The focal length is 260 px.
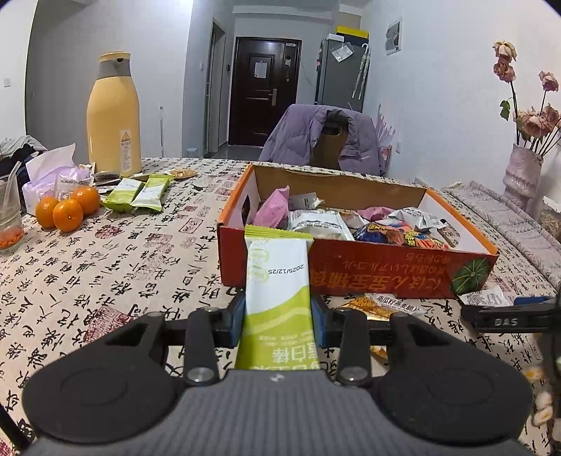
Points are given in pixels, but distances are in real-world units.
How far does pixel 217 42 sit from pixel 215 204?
155.25 inches

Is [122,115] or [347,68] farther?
[347,68]

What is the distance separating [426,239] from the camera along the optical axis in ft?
0.83

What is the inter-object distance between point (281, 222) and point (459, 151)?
1267 mm

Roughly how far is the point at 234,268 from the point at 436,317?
8.68 inches

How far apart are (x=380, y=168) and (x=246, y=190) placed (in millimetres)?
1062

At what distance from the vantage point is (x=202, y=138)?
323.0 cm

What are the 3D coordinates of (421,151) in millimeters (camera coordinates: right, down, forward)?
(923, -532, 1454)

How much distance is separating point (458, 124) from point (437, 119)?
232 millimetres

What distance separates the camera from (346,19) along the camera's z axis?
2.63m

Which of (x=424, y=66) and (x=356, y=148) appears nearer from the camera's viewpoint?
(x=356, y=148)

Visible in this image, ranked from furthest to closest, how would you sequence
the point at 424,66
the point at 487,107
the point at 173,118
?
the point at 173,118 → the point at 424,66 → the point at 487,107

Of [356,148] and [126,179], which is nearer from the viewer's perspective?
[126,179]

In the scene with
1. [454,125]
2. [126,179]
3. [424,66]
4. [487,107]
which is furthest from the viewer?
[424,66]

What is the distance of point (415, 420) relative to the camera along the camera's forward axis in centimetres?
3.8

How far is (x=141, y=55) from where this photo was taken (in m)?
2.02

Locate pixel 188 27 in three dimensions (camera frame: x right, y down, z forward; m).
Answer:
(-0.908, -2.090, 1.916)

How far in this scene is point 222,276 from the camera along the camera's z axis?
0.26 metres

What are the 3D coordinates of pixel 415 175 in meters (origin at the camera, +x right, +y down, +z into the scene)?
(0.909, -0.388, 1.541)

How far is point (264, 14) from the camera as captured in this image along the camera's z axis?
3.33 m

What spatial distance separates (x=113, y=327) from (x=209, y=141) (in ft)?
12.54

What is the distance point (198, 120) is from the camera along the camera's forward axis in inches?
117.05

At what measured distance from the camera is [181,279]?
0.856 feet
